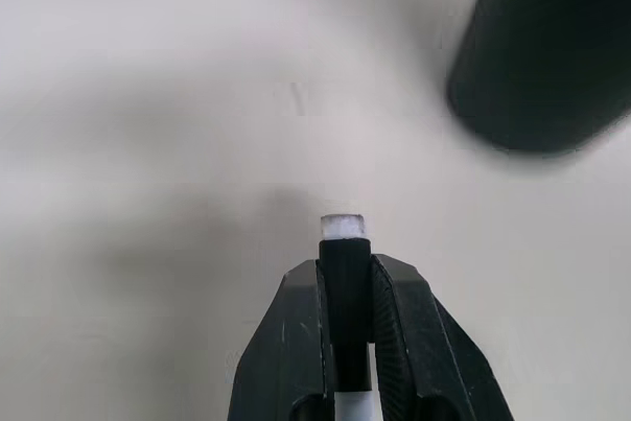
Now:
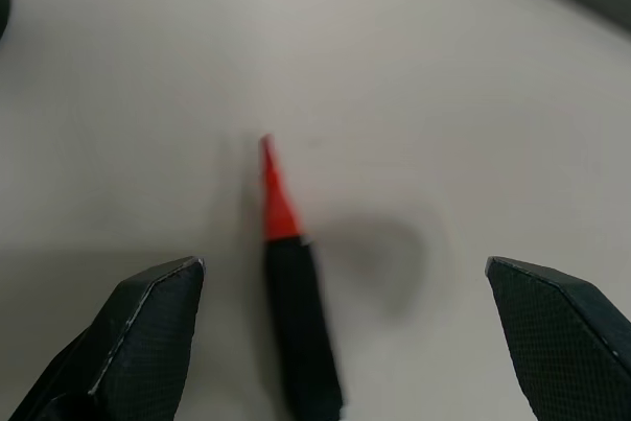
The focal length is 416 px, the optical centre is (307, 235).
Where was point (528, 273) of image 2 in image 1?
on the gripper
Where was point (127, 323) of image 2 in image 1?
on the gripper
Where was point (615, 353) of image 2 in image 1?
on the gripper
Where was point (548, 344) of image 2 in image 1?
on the gripper
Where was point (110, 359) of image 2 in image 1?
on the gripper
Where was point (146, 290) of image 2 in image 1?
on the gripper
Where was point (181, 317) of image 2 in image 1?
on the gripper
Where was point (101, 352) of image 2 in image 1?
on the gripper
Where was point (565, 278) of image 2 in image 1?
on the gripper
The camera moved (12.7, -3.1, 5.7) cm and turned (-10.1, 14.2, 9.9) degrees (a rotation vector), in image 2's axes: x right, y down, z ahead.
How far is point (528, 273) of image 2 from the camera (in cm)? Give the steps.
Match in image 1: it moves with the camera, so can't triangulate
Depth ≈ 8.3 cm
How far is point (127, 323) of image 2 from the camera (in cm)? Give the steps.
Match in image 1: it moves with the camera, so can't triangulate
Depth ≈ 6.5 cm
